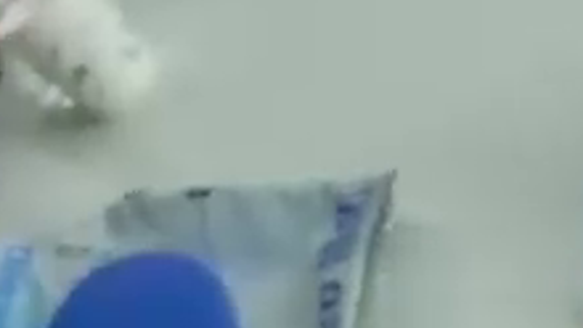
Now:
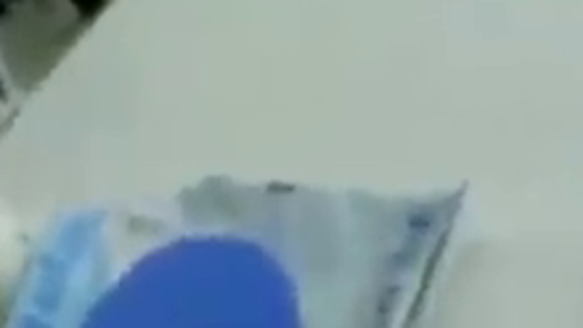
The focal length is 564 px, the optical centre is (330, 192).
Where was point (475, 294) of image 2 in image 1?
[516, 78]
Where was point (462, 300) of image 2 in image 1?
[504, 81]
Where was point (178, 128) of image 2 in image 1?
out of view
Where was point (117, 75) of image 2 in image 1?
out of view
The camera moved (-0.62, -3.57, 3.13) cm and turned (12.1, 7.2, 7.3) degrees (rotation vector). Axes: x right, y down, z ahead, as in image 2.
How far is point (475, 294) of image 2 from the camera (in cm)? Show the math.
In image 1: (516, 78)
Lens distortion: too large to triangulate
Estimated depth ~ 16.0 cm
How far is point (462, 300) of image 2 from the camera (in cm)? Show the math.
In image 1: (504, 81)
Lens distortion: too large to triangulate
Estimated depth ~ 16.1 cm
